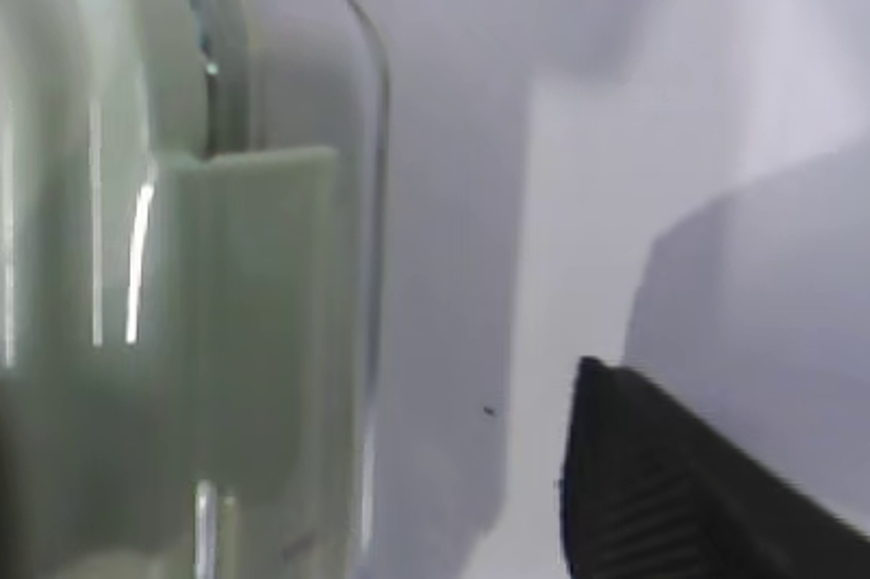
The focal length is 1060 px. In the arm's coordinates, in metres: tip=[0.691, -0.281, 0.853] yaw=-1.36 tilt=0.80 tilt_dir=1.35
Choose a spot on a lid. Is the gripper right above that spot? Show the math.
Lid: at (18, 274)
Spot straight below the gripper: (272, 435)
Gap right in the picture ~ -0.009 m
Gap up in the picture ~ 0.021 m
Picture right, in the arm's axes = (cos(yaw), sin(yaw)) = (cos(-1.36), sin(-1.36)) = (0.209, -0.978)
Picture up, in the arm's axes = (-sin(yaw), cos(yaw)) = (0.978, 0.209)
Move = gap right * picture right + gap up * picture up = -0.009 * (0.209, -0.978) + 0.021 * (0.978, 0.209) = (0.019, 0.013) m
Target = tip + move = (0.691, -0.281) + (0.019, 0.013) = (0.710, -0.268) m
Length of the move = sqrt(0.019**2 + 0.013**2) = 0.023 m
Lined up (within 0.02 m)? 0.023 >= 0.02, so no
